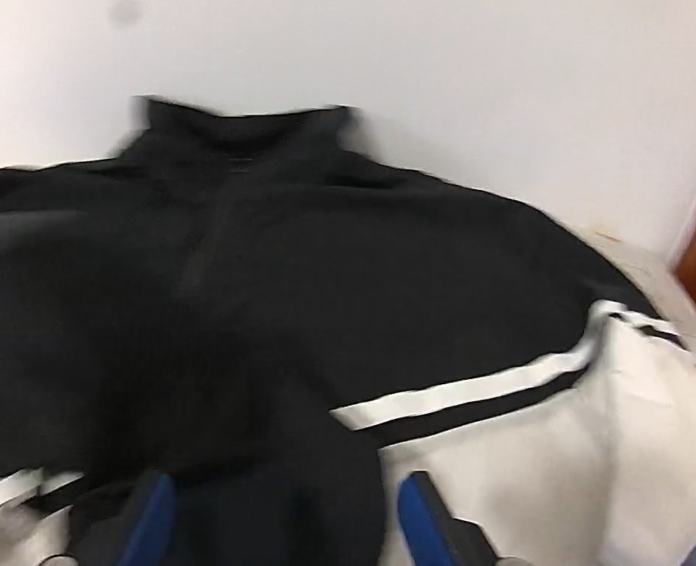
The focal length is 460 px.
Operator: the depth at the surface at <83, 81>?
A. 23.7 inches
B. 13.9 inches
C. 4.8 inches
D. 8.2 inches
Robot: B
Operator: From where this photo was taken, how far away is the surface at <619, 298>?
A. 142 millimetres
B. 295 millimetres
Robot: B
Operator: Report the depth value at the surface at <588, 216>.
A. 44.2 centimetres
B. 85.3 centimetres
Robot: A
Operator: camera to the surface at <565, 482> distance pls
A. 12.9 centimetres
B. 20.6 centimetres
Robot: B
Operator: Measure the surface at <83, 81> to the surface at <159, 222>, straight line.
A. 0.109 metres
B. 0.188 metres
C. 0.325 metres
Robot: B
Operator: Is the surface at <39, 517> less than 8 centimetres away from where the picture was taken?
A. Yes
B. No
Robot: B
